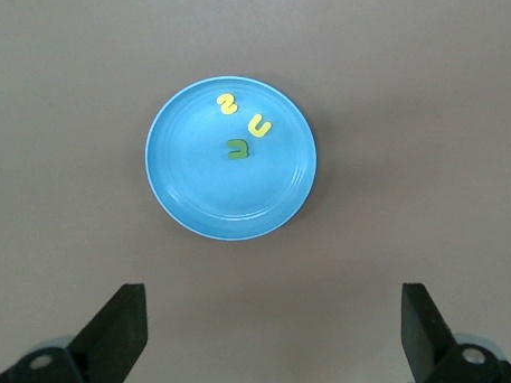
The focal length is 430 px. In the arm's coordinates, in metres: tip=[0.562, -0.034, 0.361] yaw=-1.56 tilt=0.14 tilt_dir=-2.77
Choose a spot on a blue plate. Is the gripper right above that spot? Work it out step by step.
Blue plate: at (194, 179)
Where the gripper would land: (279, 116)
Error right in the picture ~ -0.105 m
Error up in the picture ~ -0.075 m
Picture right, in the arm's axes = (cos(yaw), sin(yaw)) = (cos(-1.56), sin(-1.56)) = (0.011, -1.000)
Picture up, in the arm's axes = (-sin(yaw), cos(yaw)) = (1.000, 0.011)
Move = error right * picture right + error up * picture up = -0.105 * (0.011, -1.000) + (-0.075) * (1.000, 0.011) = (-0.076, 0.104) m
Goal = tip + move = (0.562, -0.034) + (-0.076, 0.104) = (0.486, 0.070) m
Length of the move = sqrt((-0.076)**2 + 0.104**2) = 0.129 m
Lined up (within 0.02 m)? 0.129 >= 0.02, so no
